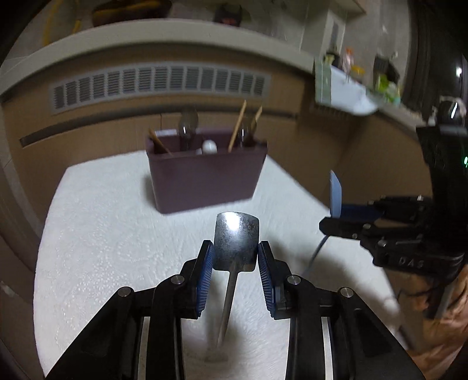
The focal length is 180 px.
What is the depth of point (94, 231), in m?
0.23
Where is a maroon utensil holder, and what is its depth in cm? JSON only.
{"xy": [187, 180], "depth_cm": 27.9}
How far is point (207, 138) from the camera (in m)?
0.33
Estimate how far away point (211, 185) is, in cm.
30.6
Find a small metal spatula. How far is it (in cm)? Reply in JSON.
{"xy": [236, 231], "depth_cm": 12.4}
